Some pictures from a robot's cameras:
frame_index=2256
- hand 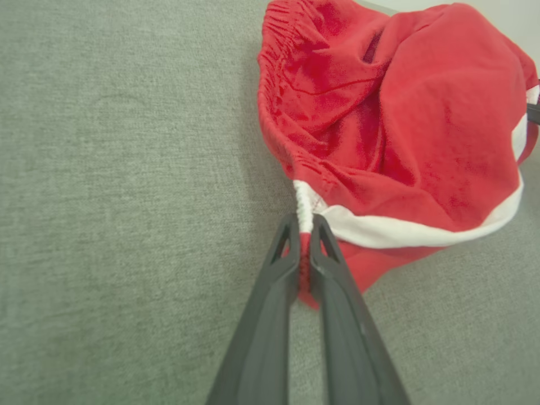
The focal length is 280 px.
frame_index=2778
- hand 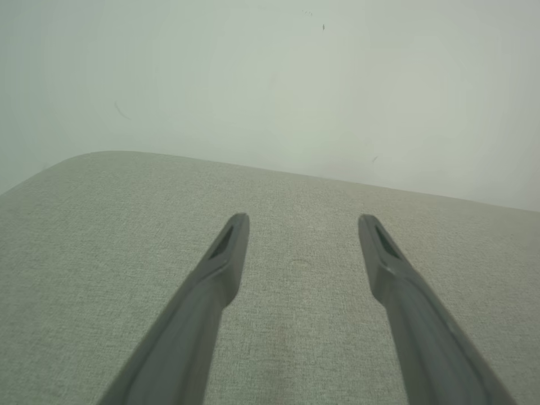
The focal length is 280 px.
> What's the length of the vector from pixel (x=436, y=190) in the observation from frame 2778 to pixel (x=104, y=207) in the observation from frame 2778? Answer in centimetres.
Going straight from pixel (x=436, y=190) in the observation from frame 2778 to pixel (x=104, y=207) in the observation from frame 2778 covers 72.1 cm.
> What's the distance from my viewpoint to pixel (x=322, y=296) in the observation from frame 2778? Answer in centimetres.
Relative to the camera, pixel (x=322, y=296) in the observation from frame 2778 sits at a depth of 23.6 cm.
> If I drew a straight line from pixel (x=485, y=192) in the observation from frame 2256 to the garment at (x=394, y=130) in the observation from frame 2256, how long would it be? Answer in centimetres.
The vector from pixel (x=485, y=192) in the observation from frame 2256 to the garment at (x=394, y=130) in the observation from frame 2256 has a length of 5.3 cm.
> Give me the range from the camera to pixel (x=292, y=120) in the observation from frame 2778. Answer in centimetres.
Relative to the camera, pixel (x=292, y=120) in the observation from frame 2778 sits at a depth of 61.7 cm.
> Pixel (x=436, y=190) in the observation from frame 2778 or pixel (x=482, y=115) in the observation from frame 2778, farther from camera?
Of the pair pixel (x=436, y=190) in the observation from frame 2778 and pixel (x=482, y=115) in the observation from frame 2778, the one farther out is pixel (x=436, y=190) in the observation from frame 2778.
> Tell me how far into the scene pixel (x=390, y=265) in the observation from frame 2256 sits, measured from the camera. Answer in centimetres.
The distance from the camera to pixel (x=390, y=265) in the observation from frame 2256 is 12.7 cm.
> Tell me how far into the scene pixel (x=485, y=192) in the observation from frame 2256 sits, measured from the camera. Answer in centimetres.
The camera depth at pixel (x=485, y=192) in the observation from frame 2256 is 12.1 cm.
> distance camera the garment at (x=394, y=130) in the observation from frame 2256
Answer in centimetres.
Measured from the camera, the garment at (x=394, y=130) in the observation from frame 2256 is 13.0 cm away.
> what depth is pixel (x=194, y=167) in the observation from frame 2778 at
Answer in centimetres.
The camera is separated from pixel (x=194, y=167) in the observation from frame 2778 by 44.2 cm.
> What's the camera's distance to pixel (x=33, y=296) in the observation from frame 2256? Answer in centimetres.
The range from the camera to pixel (x=33, y=296) in the observation from frame 2256 is 9.5 cm.
